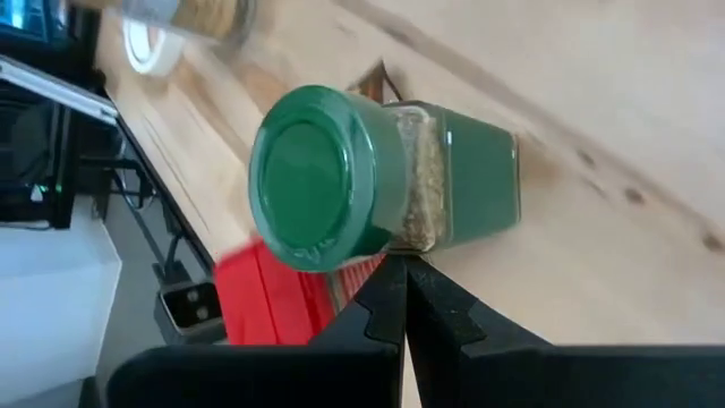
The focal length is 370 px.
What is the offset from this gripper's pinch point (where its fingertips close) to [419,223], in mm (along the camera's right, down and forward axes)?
(3, -14, -11)

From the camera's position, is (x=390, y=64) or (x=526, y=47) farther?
(x=390, y=64)

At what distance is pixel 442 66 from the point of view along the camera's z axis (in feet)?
0.595

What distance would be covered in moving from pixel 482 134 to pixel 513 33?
64 millimetres

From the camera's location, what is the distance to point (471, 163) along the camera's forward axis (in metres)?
0.119

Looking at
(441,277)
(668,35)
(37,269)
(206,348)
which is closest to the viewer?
(206,348)

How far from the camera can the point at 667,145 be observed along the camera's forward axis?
12.9 centimetres

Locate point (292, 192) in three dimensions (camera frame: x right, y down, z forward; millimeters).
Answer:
(-20, -3, 94)

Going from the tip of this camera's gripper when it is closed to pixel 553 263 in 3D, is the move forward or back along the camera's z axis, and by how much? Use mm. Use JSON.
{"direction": "forward", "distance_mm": 46}

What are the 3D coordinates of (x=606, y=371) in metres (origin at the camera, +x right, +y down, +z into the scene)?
(0.023, 0.016, 0.035)

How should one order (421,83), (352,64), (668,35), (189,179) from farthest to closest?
(189,179)
(352,64)
(421,83)
(668,35)

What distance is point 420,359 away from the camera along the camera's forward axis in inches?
3.22

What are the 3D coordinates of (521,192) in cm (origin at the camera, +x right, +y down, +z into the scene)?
(6.7, -0.6, 16.2)

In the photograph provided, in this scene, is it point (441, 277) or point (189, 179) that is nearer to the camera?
point (441, 277)

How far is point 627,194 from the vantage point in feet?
0.451

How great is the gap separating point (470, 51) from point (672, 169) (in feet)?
0.311

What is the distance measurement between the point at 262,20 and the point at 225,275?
0.198 meters

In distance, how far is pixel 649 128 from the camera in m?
0.132

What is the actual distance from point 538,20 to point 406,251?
0.395ft

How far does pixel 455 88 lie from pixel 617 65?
2.59 inches

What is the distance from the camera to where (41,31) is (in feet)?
1.515

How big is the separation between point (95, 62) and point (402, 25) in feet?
1.668

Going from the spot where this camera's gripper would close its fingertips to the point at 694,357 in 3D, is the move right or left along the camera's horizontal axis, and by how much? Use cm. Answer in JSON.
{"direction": "right", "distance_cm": 2.0}

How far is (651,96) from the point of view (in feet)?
0.431

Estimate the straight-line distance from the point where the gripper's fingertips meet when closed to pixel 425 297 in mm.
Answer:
33

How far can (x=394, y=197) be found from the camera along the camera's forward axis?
0.087 m

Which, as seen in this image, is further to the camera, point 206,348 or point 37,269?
point 37,269
